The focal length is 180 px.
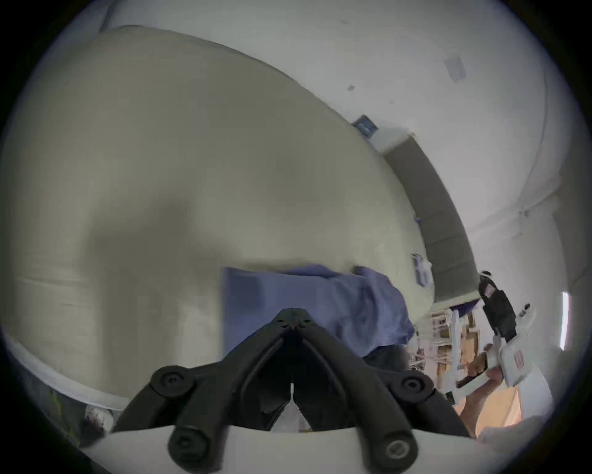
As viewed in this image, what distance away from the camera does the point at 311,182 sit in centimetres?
35.7

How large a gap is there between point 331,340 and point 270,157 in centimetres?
31.0

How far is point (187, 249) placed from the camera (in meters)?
0.160

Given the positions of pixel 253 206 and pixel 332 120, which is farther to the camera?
pixel 332 120

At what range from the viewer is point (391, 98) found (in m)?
0.801

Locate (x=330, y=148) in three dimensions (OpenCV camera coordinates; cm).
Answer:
(10.7, -28.3, 50.6)

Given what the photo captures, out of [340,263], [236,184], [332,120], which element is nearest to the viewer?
[236,184]

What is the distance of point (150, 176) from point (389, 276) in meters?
0.560

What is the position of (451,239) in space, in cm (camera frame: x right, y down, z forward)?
(86.3, 1.0, 72.6)

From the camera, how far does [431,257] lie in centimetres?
79.5

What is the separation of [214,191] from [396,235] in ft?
2.117

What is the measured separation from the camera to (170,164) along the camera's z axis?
173 millimetres

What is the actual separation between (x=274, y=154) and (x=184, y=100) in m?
0.212

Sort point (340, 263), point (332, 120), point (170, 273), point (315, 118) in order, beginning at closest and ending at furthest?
point (170, 273) → point (340, 263) → point (315, 118) → point (332, 120)

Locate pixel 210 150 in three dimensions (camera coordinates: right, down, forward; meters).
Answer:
(-0.128, -0.129, 0.220)

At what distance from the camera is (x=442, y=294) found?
0.701 m

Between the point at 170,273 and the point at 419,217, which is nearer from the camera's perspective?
the point at 170,273

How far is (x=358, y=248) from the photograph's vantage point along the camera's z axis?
38.3 cm

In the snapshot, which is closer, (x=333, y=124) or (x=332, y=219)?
(x=332, y=219)

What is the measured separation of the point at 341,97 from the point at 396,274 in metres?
1.039

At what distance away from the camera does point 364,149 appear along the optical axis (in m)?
0.843

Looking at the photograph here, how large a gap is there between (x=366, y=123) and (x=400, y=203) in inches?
25.20

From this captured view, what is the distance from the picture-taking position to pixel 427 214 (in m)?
0.859
